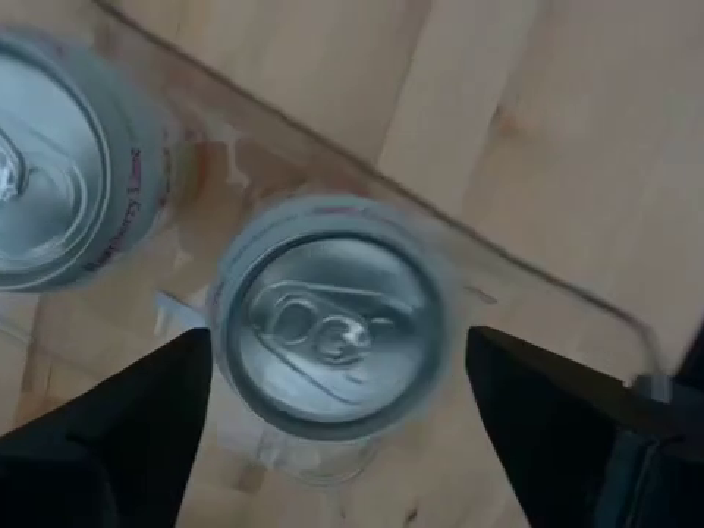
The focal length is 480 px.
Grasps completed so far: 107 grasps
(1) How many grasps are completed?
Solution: So far, 107 grasps have been completed.
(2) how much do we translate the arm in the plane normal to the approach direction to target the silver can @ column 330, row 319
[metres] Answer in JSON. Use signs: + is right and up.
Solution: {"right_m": 0.000, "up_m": 0.004}
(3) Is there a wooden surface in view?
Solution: Yes, there is a light wooden surface in view.
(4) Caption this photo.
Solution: Two drink cans seen from above, one of them between dark gripper fingers.
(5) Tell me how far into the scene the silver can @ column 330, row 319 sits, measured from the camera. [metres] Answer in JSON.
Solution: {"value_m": 0.116}
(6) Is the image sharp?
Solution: No, the image is somewhat soft and blurry.
